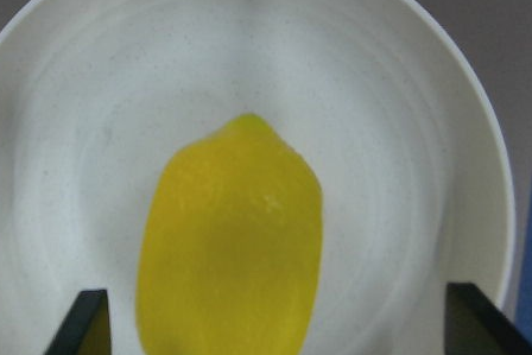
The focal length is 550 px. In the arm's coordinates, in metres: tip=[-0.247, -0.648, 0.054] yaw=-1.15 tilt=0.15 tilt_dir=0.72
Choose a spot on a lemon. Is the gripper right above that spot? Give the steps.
Lemon: at (228, 266)
Where the gripper would land: (273, 298)
Gap right in the picture ≈ -0.012 m
Gap up in the picture ≈ 0.010 m
Picture right, in the arm's axes = (cos(yaw), sin(yaw)) = (cos(-1.15), sin(-1.15)) = (0.408, -0.913)
Picture up, in the arm's axes = (-sin(yaw), cos(yaw)) = (0.913, 0.408)
Move = gap right × picture right + gap up × picture up = -0.012 × (0.408, -0.913) + 0.010 × (0.913, 0.408) = (0.004, 0.015) m
New position = tip + move = (-0.247, -0.648) + (0.004, 0.015) = (-0.243, -0.633) m
Distance to move = √(0.004² + 0.015²) = 0.016 m
Lined up (within 0.02 m)? 0.016 < 0.02, so yes
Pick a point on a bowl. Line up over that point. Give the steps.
Bowl: at (176, 33)
Where the gripper would land: (273, 298)
Gap right in the picture ≈ -0.033 m
Gap up in the picture ≈ 0.085 m
Picture right, in the arm's axes = (cos(yaw), sin(yaw)) = (cos(-1.15), sin(-1.15)) = (0.408, -0.913)
Picture up, in the arm's axes = (-sin(yaw), cos(yaw)) = (0.913, 0.408)
Move = gap right × picture right + gap up × picture up = -0.033 × (0.408, -0.913) + 0.085 × (0.913, 0.408) = (0.064, 0.065) m
New position = tip + move = (-0.247, -0.648) + (0.064, 0.065) = (-0.183, -0.583) m
Distance to move = √(0.064² + 0.065²) = 0.091 m
Lined up before the move (within 0.02 m)? 0.091 ≥ 0.02, so no
